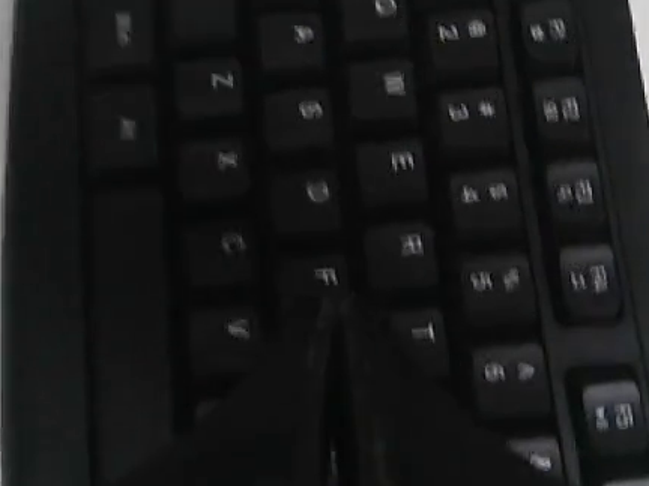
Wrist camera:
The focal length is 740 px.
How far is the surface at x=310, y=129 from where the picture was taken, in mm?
159 millimetres
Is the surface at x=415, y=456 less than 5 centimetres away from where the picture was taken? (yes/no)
no
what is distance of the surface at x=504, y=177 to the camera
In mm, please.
157 millimetres
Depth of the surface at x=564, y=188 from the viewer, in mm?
157 millimetres
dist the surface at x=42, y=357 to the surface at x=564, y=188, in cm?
11.5 centimetres
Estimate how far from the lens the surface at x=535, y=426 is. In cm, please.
15.2 centimetres
